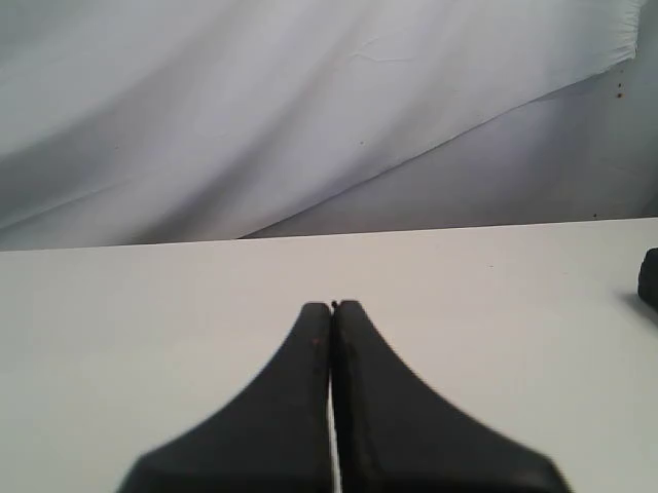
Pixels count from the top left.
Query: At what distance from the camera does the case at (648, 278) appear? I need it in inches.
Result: 19.7 inches
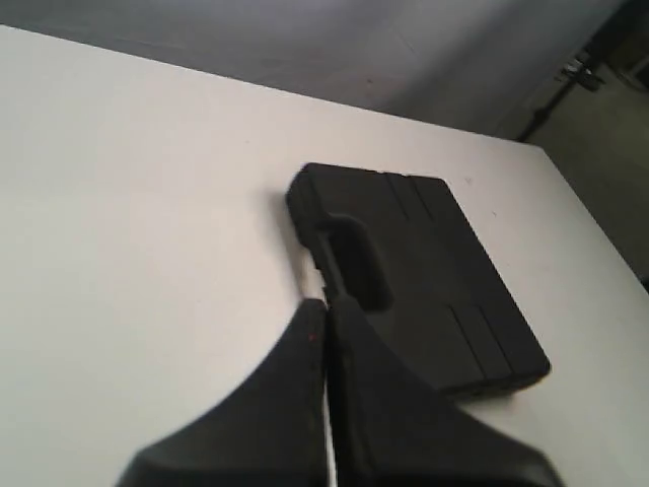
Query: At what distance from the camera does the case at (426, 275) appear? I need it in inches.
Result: 20.1 inches
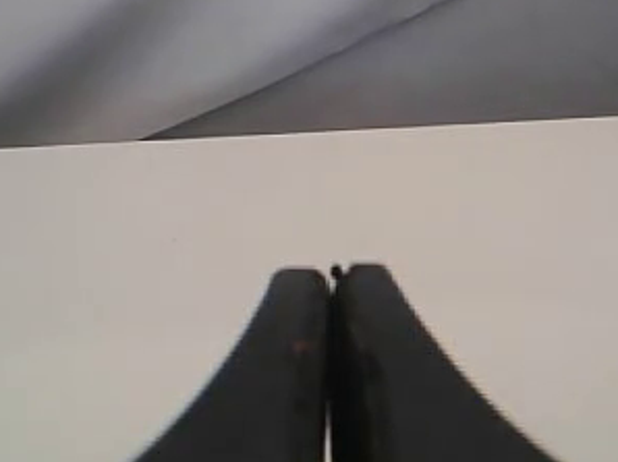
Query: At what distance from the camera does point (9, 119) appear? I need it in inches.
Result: 39.3 inches
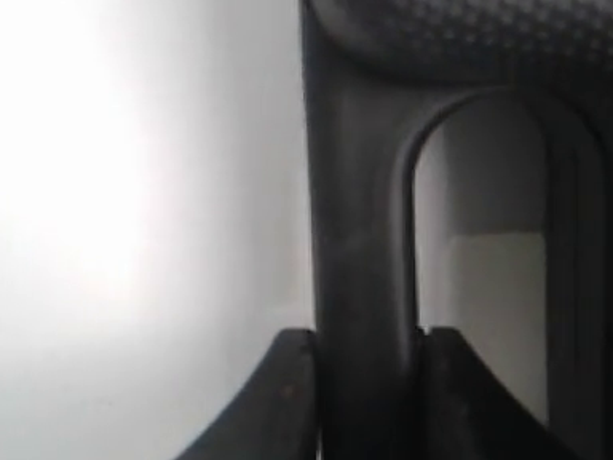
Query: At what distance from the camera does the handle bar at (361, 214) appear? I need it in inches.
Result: 3.9 inches
